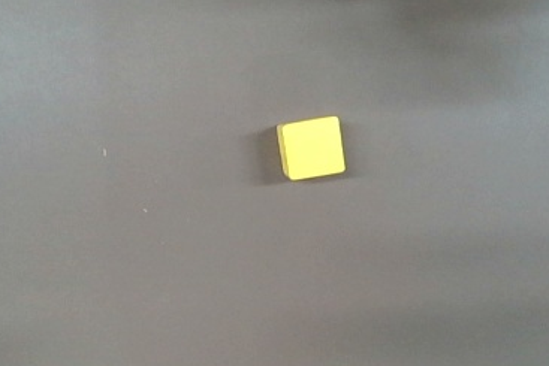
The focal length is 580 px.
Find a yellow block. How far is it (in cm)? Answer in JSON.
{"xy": [313, 153], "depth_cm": 50.8}
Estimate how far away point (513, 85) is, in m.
0.54
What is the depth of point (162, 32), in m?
0.54
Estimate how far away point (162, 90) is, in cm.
54.8
